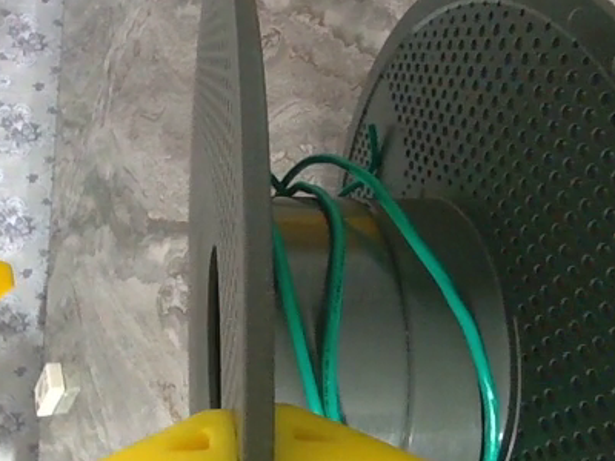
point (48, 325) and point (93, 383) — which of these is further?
point (48, 325)

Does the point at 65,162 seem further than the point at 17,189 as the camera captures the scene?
No

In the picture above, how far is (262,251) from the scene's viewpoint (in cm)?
7.0

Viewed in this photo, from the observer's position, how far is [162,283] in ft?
1.37

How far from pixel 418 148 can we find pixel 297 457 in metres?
0.14

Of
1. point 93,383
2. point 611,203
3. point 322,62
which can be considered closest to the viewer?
point 611,203

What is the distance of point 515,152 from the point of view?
0.521 feet

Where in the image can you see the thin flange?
[232, 182]

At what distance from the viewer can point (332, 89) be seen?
28.3cm

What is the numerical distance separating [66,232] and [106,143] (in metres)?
0.13

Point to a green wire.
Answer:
[332,305]

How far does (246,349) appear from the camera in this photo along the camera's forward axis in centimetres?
6.9

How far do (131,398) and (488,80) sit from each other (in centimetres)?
37.6

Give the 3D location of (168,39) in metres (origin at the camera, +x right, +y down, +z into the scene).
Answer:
(-0.103, -0.142, 0.433)

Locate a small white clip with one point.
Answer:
(56, 389)

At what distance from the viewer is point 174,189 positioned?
0.41m

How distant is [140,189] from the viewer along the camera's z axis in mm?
459

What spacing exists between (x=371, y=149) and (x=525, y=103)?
8.8 cm

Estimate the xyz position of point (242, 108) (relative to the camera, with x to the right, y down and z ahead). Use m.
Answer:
(-0.008, -0.016, 0.075)

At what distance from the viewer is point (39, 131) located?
0.71 m
